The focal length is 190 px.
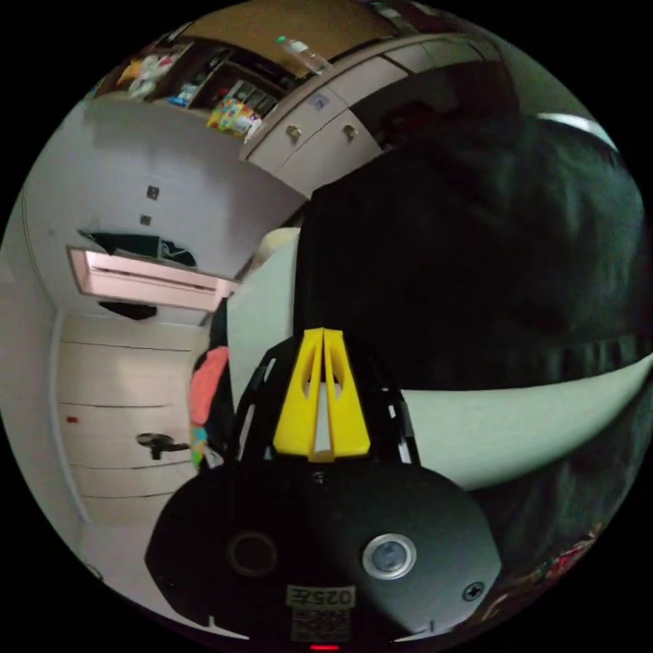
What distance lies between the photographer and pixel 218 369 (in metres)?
0.709
